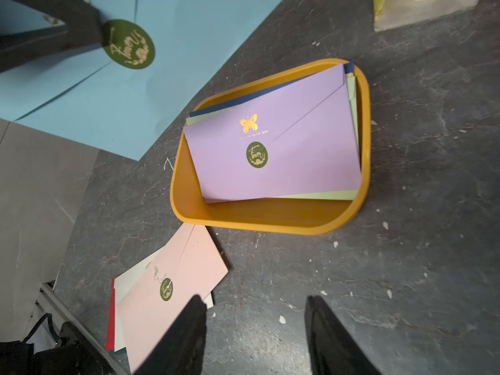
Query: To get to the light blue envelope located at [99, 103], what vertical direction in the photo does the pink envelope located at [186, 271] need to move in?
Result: up
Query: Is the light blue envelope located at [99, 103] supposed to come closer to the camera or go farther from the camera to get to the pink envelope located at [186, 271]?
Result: farther
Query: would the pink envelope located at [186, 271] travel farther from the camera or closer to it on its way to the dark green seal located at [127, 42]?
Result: closer
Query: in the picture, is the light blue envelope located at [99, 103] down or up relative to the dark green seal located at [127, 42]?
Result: down
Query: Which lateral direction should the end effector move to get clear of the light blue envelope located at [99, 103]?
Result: right
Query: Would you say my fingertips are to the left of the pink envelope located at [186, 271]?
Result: no
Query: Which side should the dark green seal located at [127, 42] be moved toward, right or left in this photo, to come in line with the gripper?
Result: right
